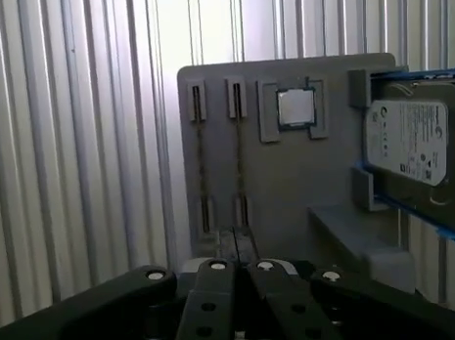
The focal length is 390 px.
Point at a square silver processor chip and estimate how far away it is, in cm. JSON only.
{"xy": [296, 106], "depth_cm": 35.1}
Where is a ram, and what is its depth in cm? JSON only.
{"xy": [201, 154], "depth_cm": 36.4}
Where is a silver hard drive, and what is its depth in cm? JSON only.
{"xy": [429, 150], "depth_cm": 26.6}
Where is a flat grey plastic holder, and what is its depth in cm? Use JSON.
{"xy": [301, 180], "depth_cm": 37.0}
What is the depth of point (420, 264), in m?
0.393
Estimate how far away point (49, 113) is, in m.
0.364
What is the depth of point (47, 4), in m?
0.353
